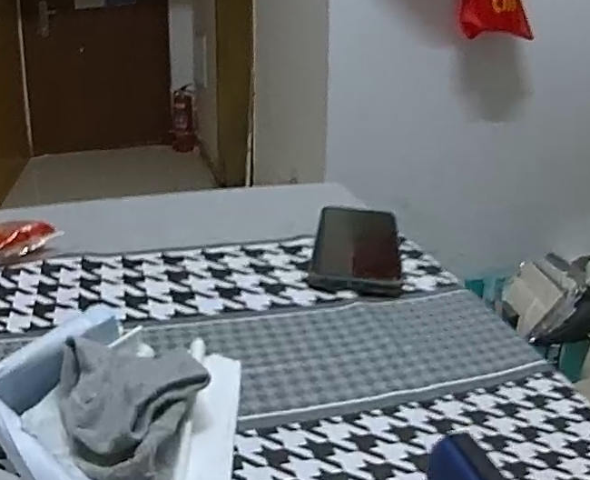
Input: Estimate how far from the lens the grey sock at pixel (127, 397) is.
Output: 0.25 m.
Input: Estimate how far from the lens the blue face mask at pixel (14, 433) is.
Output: 0.22 m.
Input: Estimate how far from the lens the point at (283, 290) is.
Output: 0.44 m.
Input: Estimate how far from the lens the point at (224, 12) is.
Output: 2.70 m.
